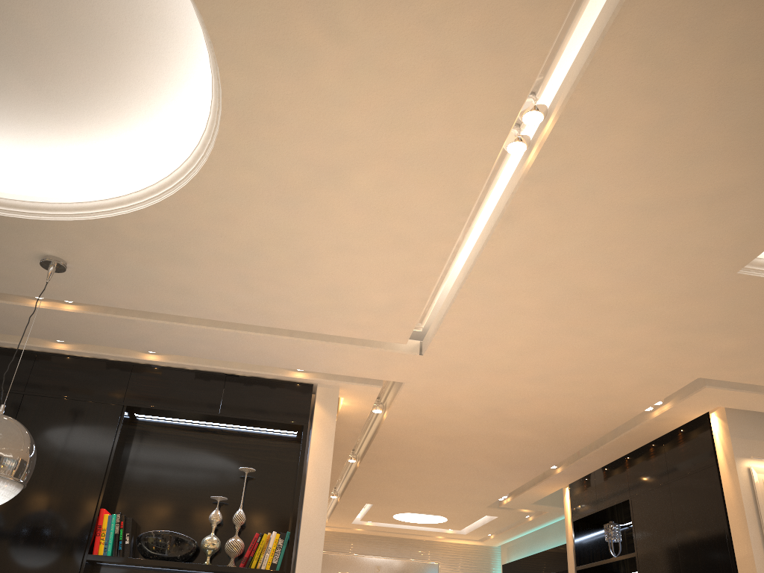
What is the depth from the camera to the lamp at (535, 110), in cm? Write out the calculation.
Edge pixels: (535, 93), (525, 125)
Actual size across the line of sight ≈ 11.9 cm
Apparent size = √((535 - 525)² + (125 - 93)²) = 34 px
Focal length ≈ 660 px
Depth = focal length × actual size / apparent size = 660 × 11.9 / 34 = 231.0 cm
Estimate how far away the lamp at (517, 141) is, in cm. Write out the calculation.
Edge pixels: (523, 123), (512, 156)
Actual size across the line of sight ≈ 13.3 cm
Apparent size = √((523 - 512)² + (156 - 123)²) = 35 px
Depth = focal length × actual size / apparent size = 660 × 13.3 / 35 = 250.8 cm
